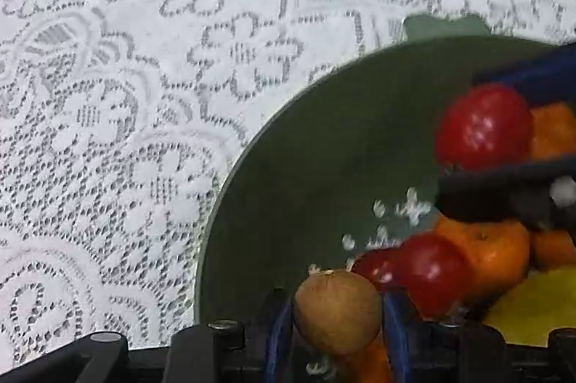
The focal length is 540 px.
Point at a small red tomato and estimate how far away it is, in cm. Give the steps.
Position in the image: (487, 128)
Endpoints: (438, 126), (532, 126)
Span in pixels = 532 - 438 = 94 px
Actual span ~ 2.9 cm
Depth = focal length * actual span / span in pixels = 540 * 2.9 / 94 = 16.7 cm
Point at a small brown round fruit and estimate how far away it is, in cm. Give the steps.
Position in the image: (338, 305)
Endpoints: (337, 270), (337, 355)
Span in pixels = 355 - 270 = 85 px
Actual span ~ 2.4 cm
Depth = focal length * actual span / span in pixels = 540 * 2.4 / 85 = 15.2 cm
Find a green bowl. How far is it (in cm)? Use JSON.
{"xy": [338, 177], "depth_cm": 21.6}
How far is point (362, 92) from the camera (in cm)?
20.0
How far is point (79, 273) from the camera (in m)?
0.24
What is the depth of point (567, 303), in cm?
17.0
